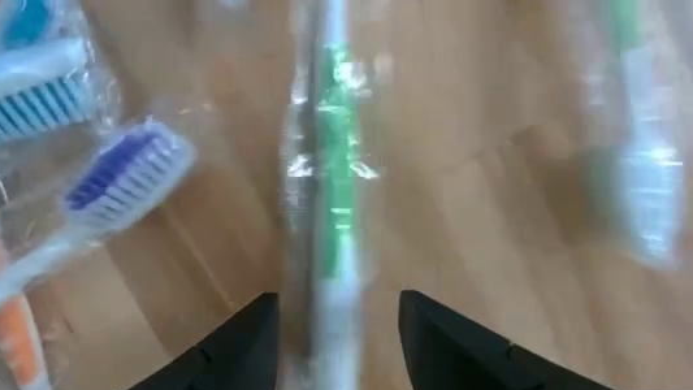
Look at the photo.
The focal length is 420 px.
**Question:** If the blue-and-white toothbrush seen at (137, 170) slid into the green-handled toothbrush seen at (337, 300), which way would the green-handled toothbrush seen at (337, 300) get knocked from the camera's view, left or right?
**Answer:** right

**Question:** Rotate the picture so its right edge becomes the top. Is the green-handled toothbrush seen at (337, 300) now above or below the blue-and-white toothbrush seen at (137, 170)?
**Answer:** above

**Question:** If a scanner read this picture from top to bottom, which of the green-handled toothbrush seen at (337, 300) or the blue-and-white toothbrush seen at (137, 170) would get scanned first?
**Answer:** the blue-and-white toothbrush

